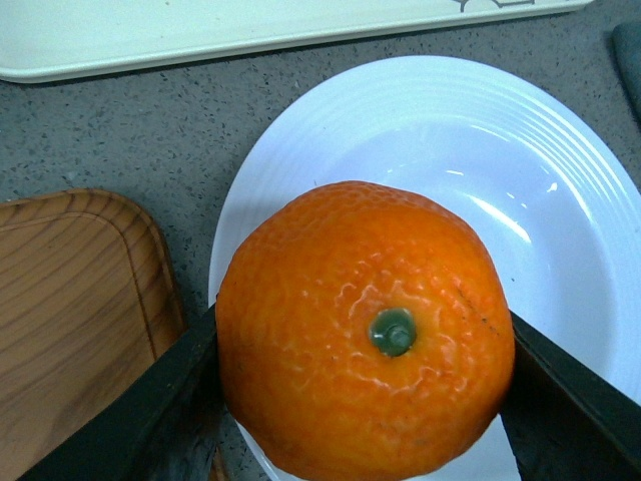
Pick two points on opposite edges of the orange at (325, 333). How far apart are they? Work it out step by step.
True span ≈ 6.0 cm
Edges: (218, 341), (510, 321)
Span in pixels = √((510 − 218)² + (341 − 321)²) = 293 px
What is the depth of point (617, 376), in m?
0.19
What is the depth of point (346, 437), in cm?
7.0
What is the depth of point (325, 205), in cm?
8.7
